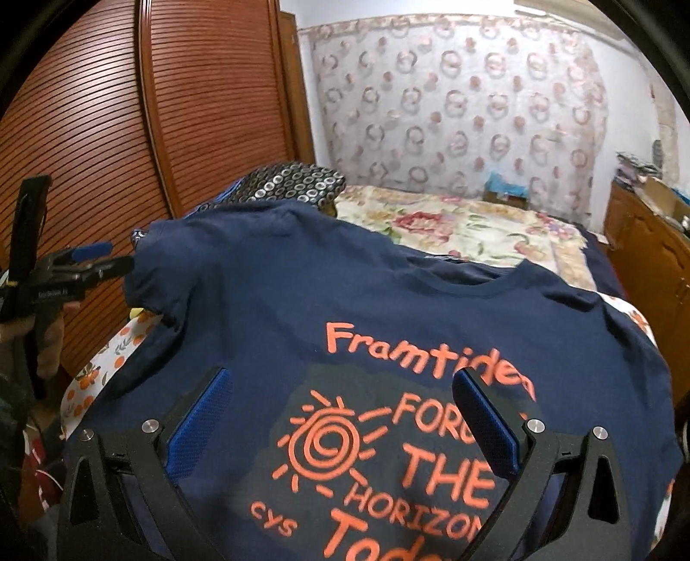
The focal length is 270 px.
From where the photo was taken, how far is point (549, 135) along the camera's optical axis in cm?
112.4

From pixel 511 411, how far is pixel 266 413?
0.621 feet

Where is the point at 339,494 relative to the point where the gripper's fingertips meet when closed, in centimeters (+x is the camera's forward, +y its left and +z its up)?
(1.5, 0.3, -9.3)

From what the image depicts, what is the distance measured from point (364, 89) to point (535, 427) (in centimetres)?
213.0

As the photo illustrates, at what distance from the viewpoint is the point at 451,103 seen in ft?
4.437

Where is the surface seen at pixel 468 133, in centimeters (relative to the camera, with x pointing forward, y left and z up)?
(142.6, -83.4, 107.7)

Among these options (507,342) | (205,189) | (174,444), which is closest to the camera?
(174,444)

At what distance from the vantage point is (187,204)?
2.770ft

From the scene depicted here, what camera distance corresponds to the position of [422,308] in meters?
0.277

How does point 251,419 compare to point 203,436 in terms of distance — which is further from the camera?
point 251,419

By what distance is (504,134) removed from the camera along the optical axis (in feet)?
4.269

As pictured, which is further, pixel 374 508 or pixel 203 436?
pixel 374 508

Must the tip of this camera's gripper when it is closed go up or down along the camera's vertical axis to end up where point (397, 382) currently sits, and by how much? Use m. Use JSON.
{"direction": "down", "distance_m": 0.034}

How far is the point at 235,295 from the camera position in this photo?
0.321 meters

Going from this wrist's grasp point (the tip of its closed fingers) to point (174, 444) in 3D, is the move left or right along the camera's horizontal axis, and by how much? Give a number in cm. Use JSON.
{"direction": "left", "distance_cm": 5.0}

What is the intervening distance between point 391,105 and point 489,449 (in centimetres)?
204.2

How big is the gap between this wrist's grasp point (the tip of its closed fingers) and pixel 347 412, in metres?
0.086

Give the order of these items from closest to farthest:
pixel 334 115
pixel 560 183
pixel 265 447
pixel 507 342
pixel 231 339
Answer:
pixel 265 447 < pixel 507 342 < pixel 231 339 < pixel 560 183 < pixel 334 115

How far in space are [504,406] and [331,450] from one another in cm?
13.7

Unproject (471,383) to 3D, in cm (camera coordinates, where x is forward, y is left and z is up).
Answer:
(9.3, -5.0, -3.4)

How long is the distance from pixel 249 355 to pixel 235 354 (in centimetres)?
1.8

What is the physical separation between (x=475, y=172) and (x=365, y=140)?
83.6cm

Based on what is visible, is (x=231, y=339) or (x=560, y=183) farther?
(x=560, y=183)

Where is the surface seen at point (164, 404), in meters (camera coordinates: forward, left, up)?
(0.218, 0.182, -0.110)

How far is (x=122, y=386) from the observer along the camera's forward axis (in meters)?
0.238

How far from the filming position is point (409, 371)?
0.218m

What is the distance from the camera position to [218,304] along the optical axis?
0.313 meters
